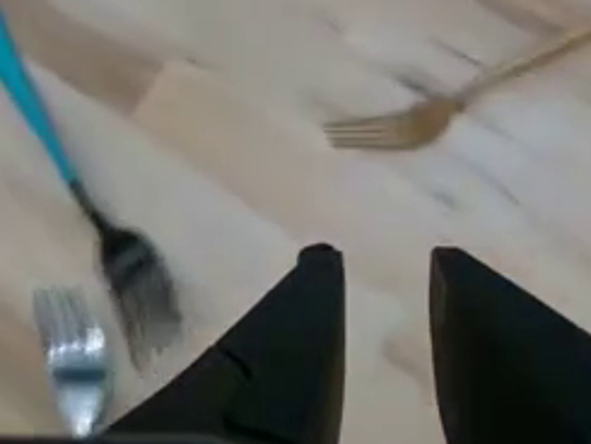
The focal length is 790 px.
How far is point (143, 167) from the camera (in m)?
0.35
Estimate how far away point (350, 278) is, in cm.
31.8
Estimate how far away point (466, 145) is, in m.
0.32
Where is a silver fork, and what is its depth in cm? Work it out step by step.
Pixel: (71, 329)
Edges: (46, 366), (107, 352)
Size in the image = √((107 − 46)² + (366 − 352)²) = 63 px
Physical size ≈ 2.8 cm
Depth = focal length × physical size ÷ size in the image = 790 × 2.8 ÷ 63 = 35.1 cm
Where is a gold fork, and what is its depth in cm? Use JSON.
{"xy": [396, 131], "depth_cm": 32.8}
